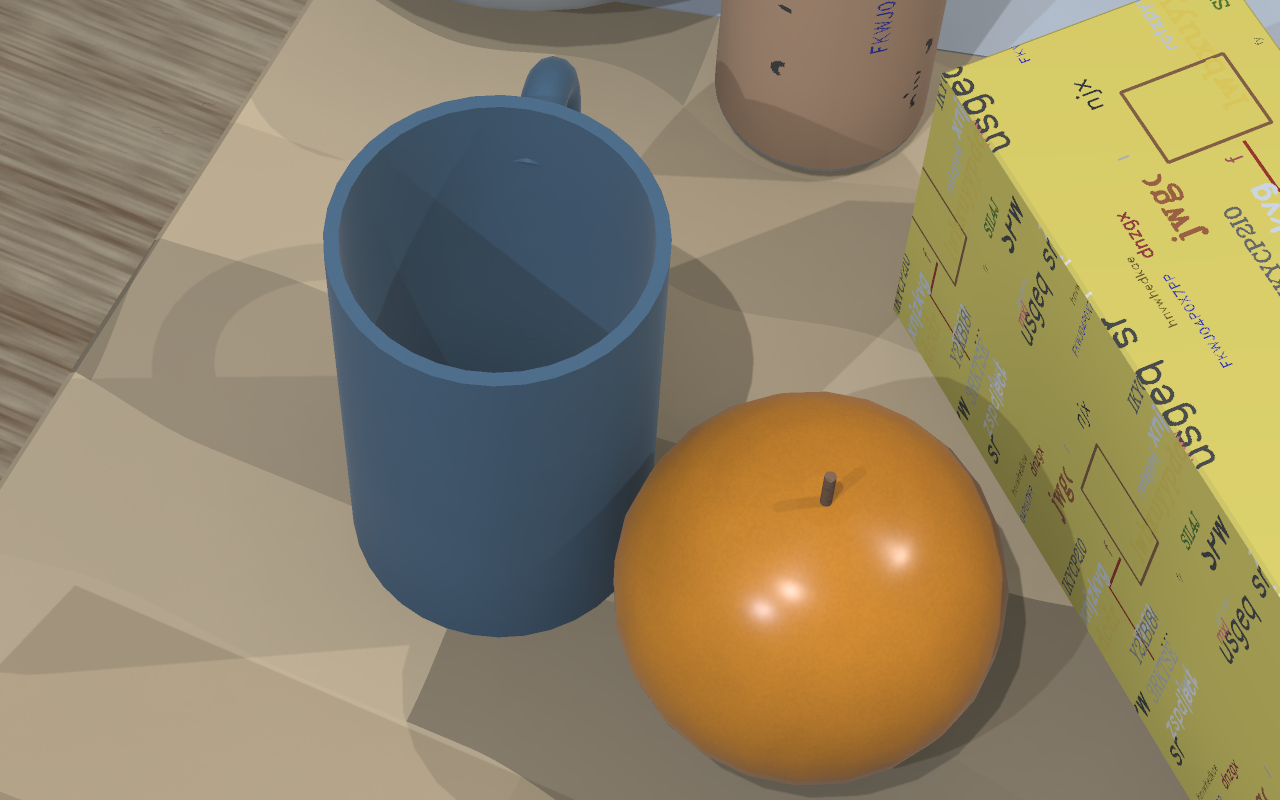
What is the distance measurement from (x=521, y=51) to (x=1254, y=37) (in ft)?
0.642

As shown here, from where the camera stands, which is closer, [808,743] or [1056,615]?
[808,743]

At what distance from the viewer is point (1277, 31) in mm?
735

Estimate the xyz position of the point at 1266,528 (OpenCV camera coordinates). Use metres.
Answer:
(0.121, 0.025, 0.554)

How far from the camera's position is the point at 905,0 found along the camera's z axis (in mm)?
651

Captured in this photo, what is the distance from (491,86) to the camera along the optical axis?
2.358 feet

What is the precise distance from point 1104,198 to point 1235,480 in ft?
0.226

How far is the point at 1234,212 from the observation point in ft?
1.940

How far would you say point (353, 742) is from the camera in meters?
0.628

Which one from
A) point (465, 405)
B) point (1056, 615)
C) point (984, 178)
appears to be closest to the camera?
point (465, 405)

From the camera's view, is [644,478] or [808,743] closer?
[808,743]

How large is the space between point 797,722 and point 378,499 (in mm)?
103

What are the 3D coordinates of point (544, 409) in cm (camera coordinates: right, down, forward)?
(-1.9, 0.2, 55.8)

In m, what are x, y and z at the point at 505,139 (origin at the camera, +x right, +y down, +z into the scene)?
(-0.028, -0.053, 0.589)

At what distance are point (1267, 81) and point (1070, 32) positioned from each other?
4.3cm

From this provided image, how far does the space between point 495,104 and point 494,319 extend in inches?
3.19

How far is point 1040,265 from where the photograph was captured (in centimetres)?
59.6

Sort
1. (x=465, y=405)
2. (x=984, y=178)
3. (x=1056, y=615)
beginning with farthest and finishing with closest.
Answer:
(x=1056, y=615) > (x=984, y=178) > (x=465, y=405)

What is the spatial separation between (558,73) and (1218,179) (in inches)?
5.48

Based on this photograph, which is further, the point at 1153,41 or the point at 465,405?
the point at 1153,41

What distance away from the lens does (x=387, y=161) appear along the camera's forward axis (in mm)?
579

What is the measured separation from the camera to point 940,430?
0.673 m

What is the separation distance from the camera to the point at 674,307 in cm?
68.8
